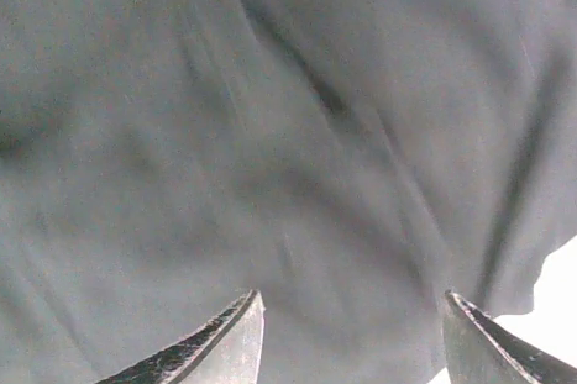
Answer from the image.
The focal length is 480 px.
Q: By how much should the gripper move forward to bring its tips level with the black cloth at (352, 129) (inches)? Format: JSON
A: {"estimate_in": 3.1}
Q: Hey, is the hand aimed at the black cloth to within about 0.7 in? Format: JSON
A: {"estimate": true}
